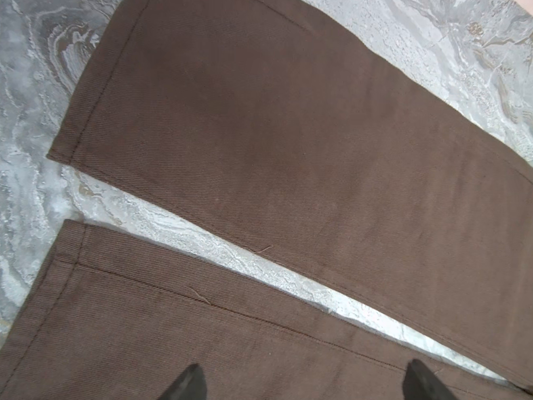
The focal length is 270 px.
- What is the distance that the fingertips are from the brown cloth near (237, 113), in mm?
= 204
